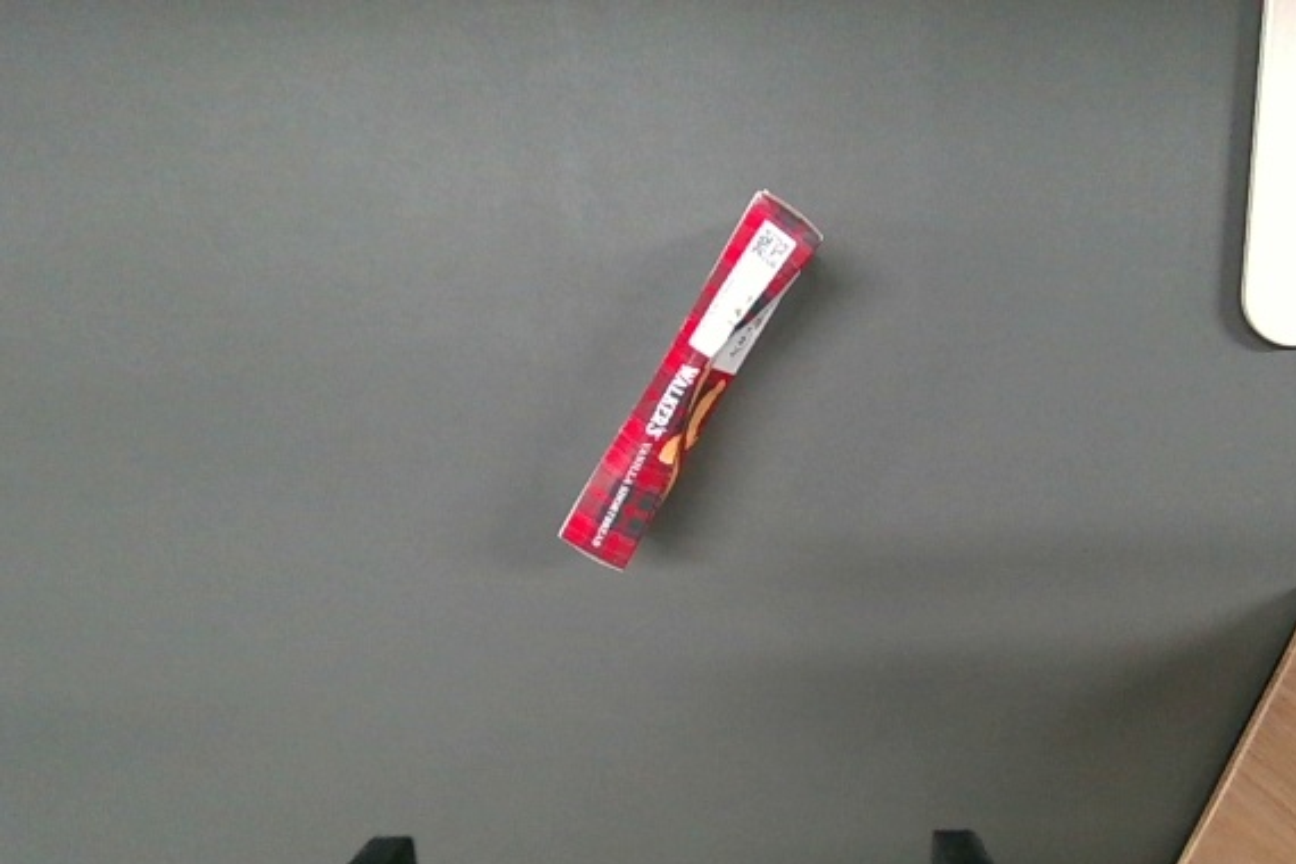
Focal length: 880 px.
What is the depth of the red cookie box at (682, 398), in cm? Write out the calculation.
True span: about 21.1 cm
Edge pixels: (590, 556), (793, 209)
Apparent span = sqrt((793 - 590)^2 + (556 - 209)^2) = 402 px
Distance from the camera = focal length * true span / apparent span = 880 * 21.1 / 402 = 46.2 cm
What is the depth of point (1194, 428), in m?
0.557
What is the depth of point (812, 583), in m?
0.589
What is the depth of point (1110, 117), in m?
0.514
